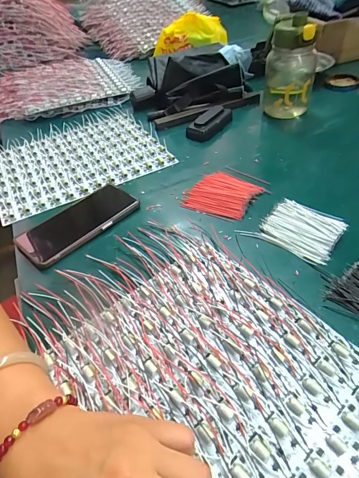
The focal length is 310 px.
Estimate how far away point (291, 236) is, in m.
0.383
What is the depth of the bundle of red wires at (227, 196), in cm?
45.6
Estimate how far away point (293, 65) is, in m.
0.536
